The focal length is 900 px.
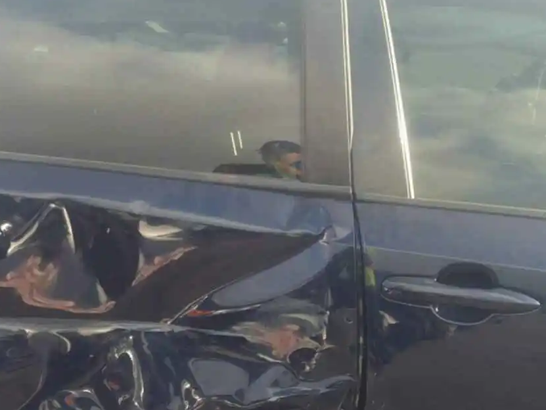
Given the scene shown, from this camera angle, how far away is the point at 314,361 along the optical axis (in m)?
1.93

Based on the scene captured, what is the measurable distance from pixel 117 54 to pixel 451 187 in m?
0.80

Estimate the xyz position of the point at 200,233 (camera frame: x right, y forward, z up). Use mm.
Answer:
(-155, 1924, -61)

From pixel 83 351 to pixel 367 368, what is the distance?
62 centimetres

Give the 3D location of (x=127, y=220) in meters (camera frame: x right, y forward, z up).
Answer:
(-0.31, 1.93, -0.03)

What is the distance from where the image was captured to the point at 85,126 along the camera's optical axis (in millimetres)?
2019

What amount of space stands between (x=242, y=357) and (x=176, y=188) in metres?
0.39

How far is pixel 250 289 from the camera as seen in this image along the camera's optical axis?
6.31ft

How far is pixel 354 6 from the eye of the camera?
2.07 m

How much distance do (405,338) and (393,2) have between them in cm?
74

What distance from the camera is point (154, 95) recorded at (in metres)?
2.05

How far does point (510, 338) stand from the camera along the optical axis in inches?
74.7

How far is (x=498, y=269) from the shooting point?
74.5 inches

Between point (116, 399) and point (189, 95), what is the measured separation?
27.5 inches

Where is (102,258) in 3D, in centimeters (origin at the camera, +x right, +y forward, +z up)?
(-37, 193, -11)

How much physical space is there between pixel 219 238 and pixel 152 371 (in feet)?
1.09

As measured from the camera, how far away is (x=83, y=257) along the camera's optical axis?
1.93 meters

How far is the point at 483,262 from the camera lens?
1.90 meters
